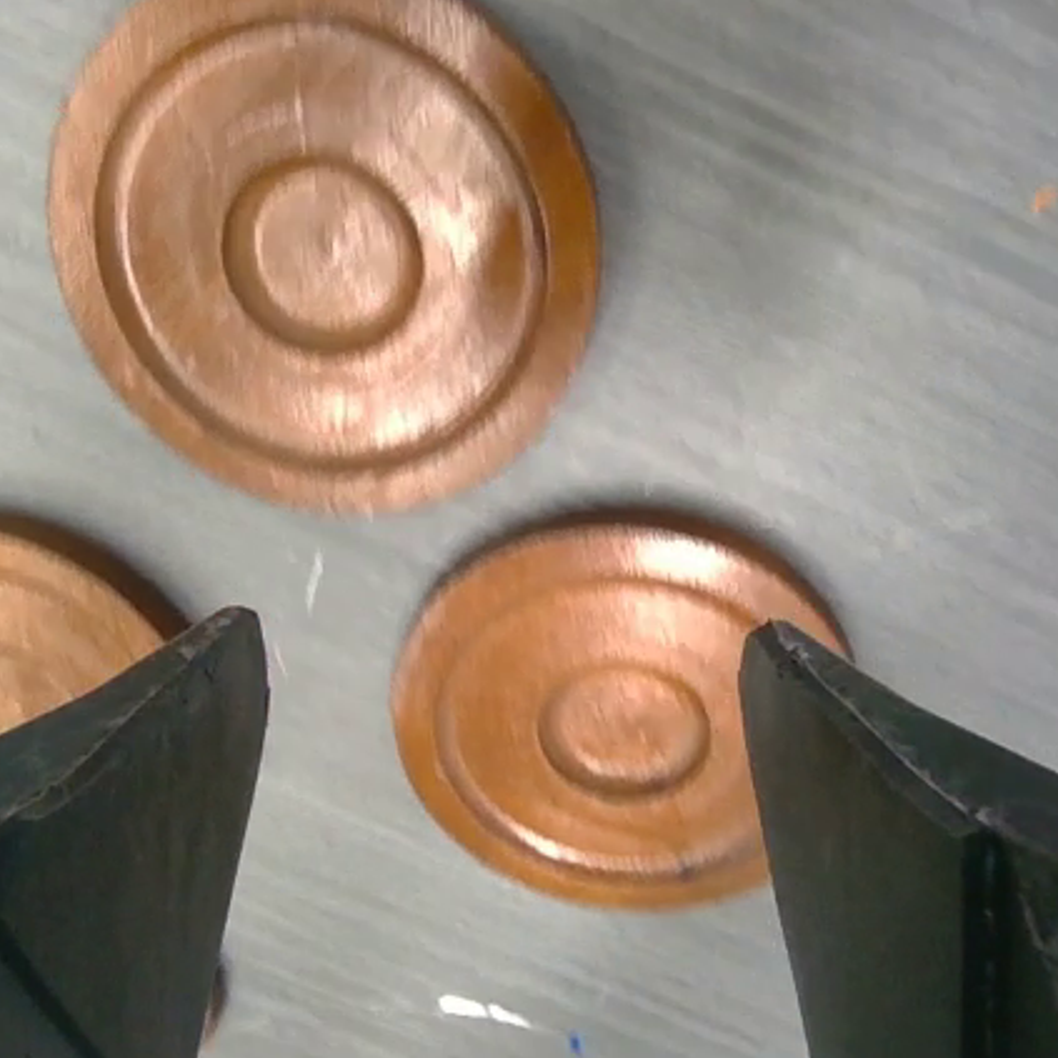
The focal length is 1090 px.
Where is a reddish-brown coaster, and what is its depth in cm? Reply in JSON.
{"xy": [326, 236], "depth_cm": 21.1}
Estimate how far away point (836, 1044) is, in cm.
10.7
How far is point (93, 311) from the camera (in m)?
0.220
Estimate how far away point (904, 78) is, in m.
0.190
